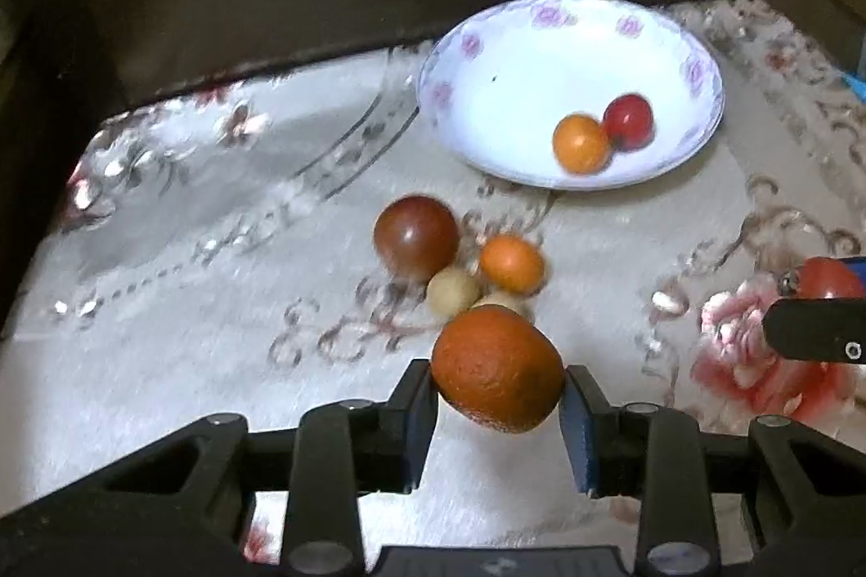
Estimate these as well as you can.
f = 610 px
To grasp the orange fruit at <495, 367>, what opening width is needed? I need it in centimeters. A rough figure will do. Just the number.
3
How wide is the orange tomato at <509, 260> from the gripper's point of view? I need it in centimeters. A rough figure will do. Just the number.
3
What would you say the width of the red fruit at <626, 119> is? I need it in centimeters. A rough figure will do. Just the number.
3
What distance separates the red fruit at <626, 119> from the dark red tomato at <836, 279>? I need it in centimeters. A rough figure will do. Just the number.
18
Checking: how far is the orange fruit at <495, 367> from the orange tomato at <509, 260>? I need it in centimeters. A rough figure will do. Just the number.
15
